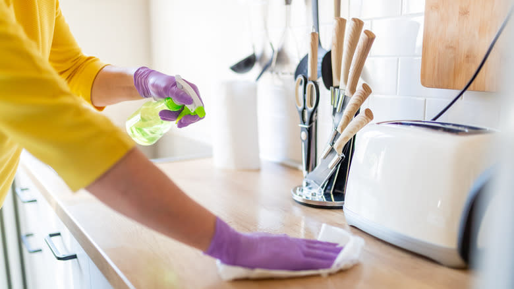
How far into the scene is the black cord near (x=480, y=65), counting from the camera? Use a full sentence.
The estimated depth of the black cord near (x=480, y=65) from the camera is 1.12 m.
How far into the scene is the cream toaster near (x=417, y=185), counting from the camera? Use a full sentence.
The estimated depth of the cream toaster near (x=417, y=185) from the camera is 1.03 m.
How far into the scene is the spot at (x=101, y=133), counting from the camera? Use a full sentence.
The estimated depth of the spot at (x=101, y=133) from the camera is 0.88 m.
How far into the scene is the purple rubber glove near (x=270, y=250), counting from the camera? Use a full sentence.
The estimated depth of the purple rubber glove near (x=270, y=250) from the camera is 0.98 m.
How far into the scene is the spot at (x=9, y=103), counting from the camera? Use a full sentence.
The estimated depth of the spot at (x=9, y=103) from the camera is 0.86 m.
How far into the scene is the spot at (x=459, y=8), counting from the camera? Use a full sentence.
The estimated depth of the spot at (x=459, y=8) from the camera is 1.15 m.
